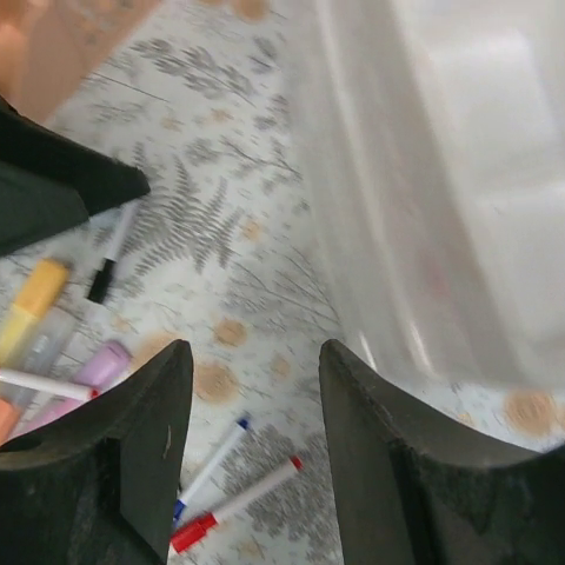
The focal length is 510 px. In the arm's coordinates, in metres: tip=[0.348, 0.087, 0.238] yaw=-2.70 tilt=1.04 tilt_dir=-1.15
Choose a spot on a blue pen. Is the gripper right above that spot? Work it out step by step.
Blue pen: pixel (233, 438)
Spot straight below the gripper: (247, 364)
Gap right in the image ≈ -0.010 m
Gap up in the image ≈ -0.053 m
Image right, in the arm's axes = (cos(yaw), sin(yaw)) = (cos(-2.70), sin(-2.70)) = (-0.904, -0.427)
Image up, in the arm's axes = (-sin(yaw), cos(yaw)) = (0.427, -0.904)
Move = gap right × image right + gap up × image up = -0.010 × (-0.904, -0.427) + (-0.053) × (0.427, -0.904) = (-0.014, 0.052) m
Goal = tip + move = (0.348, 0.087) + (-0.014, 0.052) = (0.334, 0.139) m
Distance to move = √((-0.014)² + 0.052²) = 0.054 m
Lined up (within 0.02 m)? 0.054 ≥ 0.02, so no
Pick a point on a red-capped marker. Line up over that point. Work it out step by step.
Red-capped marker: pixel (199, 526)
Spot straight below the gripper: (247, 364)
Gap right in the image ≈ -0.033 m
Gap up in the image ≈ -0.112 m
Image right, in the arm's axes = (cos(yaw), sin(yaw)) = (cos(-2.70), sin(-2.70)) = (-0.904, -0.427)
Image up, in the arm's axes = (-sin(yaw), cos(yaw)) = (0.427, -0.904)
Move = gap right × image right + gap up × image up = -0.033 × (-0.904, -0.427) + (-0.112) × (0.427, -0.904) = (-0.018, 0.115) m
Goal = tip + move = (0.348, 0.087) + (-0.018, 0.115) = (0.330, 0.202) m
Distance to move = √((-0.018)² + 0.115²) = 0.116 m
Lined up to begin with (within 0.02 m)? 0.116 ≥ 0.02, so no
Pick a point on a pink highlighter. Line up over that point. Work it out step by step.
Pink highlighter: pixel (108, 361)
Spot straight below the gripper: (247, 364)
Gap right in the image ≈ -0.098 m
Gap up in the image ≈ 0.001 m
Image right, in the arm's axes = (cos(yaw), sin(yaw)) = (cos(-2.70), sin(-2.70)) = (-0.904, -0.427)
Image up, in the arm's axes = (-sin(yaw), cos(yaw)) = (0.427, -0.904)
Move = gap right × image right + gap up × image up = -0.098 × (-0.904, -0.427) + 0.001 × (0.427, -0.904) = (0.089, 0.041) m
Goal = tip + move = (0.348, 0.087) + (0.089, 0.041) = (0.437, 0.128) m
Distance to move = √(0.089² + 0.041²) = 0.098 m
Lined up to begin with (within 0.02 m)? 0.098 ≥ 0.02, so no
